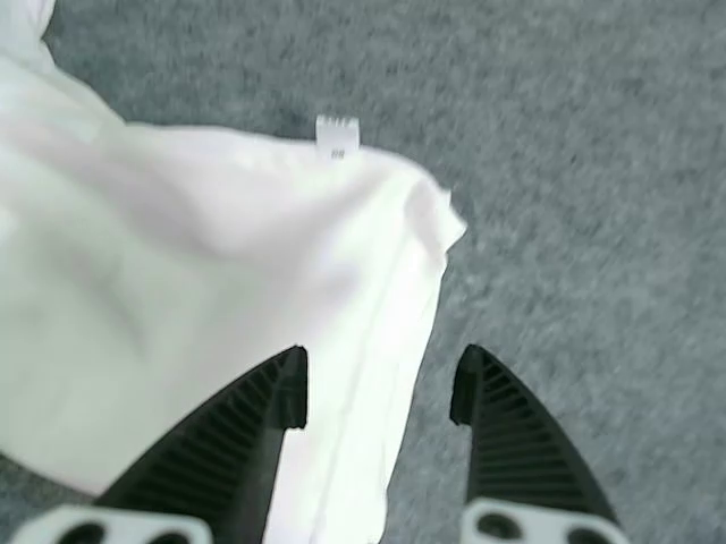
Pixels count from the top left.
The camera is separated from the point at (452, 376) by 20.5 centimetres.
The estimated depth of the point at (119, 495) from the camera is 8.0 centimetres.
Looking at the point at (525, 515) and the point at (553, 288), what sits nearer the lens is the point at (525, 515).
